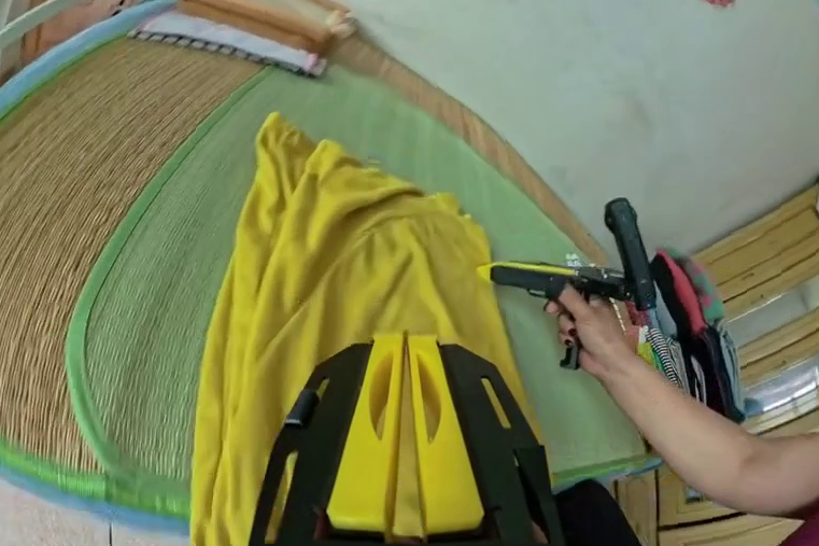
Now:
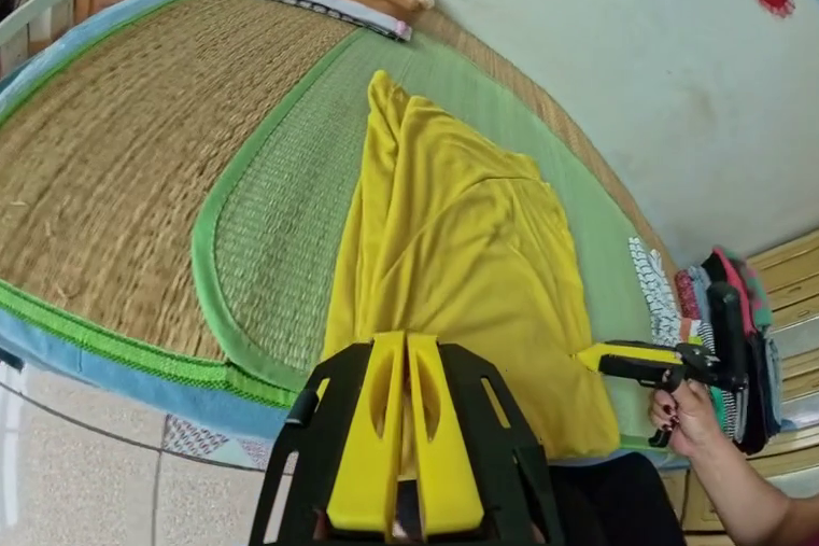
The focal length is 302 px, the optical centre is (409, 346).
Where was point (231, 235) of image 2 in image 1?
[100, 337]
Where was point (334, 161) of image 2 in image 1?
[209, 231]
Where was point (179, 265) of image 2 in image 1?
[58, 375]
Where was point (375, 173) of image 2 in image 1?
[247, 240]
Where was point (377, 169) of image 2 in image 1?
[250, 235]
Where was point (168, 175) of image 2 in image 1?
[48, 273]
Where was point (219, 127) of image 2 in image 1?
[96, 210]
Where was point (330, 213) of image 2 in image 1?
[200, 296]
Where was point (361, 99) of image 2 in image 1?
[248, 151]
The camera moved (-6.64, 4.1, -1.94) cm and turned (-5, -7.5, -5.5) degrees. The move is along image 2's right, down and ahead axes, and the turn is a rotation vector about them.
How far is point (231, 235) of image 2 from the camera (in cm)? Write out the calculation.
In image 1: (100, 337)
Lens distortion: too large to triangulate
Estimated depth ≈ 18.9 cm
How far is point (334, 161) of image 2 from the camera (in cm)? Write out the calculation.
In image 1: (209, 231)
Lens distortion: too large to triangulate
Estimated depth ≈ 25.9 cm
